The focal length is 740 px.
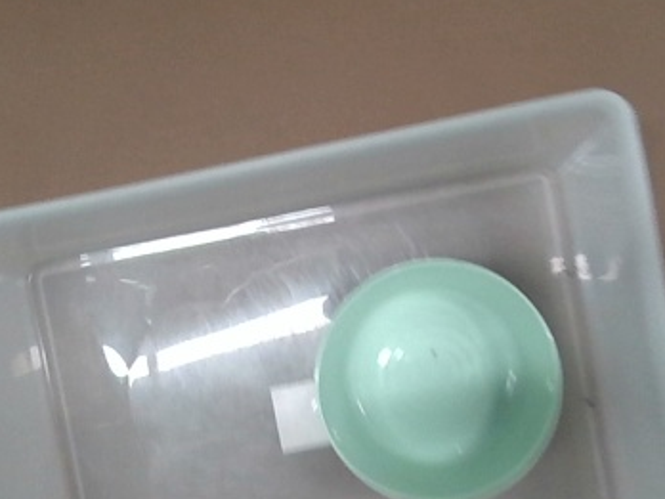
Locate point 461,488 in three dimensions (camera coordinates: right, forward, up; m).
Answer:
(0.064, 0.357, -0.119)

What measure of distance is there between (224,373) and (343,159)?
14.9 centimetres

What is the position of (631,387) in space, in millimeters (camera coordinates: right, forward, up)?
(141, 338, -65)

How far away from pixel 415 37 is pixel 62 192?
0.213 m

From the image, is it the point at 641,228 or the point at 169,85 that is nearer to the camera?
the point at 641,228

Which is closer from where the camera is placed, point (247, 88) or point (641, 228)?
point (641, 228)

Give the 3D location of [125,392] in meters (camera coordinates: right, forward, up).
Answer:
(-0.115, 0.410, -0.080)

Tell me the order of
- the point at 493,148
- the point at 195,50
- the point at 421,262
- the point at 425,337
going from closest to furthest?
the point at 493,148, the point at 421,262, the point at 425,337, the point at 195,50

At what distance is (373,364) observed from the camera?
1.316 ft

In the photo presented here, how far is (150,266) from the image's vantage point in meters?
0.414

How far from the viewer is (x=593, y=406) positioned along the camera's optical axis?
38.9 centimetres

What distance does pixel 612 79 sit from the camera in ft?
1.328

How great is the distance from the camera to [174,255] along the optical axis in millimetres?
414

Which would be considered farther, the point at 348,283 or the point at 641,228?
the point at 348,283

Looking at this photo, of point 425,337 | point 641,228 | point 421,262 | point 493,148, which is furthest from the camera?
point 425,337

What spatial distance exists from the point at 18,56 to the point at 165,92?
0.284 feet

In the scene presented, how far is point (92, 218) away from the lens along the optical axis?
346mm

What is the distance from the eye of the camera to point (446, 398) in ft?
1.303

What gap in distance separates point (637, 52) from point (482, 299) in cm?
15.9

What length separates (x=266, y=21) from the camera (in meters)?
0.423

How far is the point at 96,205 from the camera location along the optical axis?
325 mm

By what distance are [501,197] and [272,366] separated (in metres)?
0.155
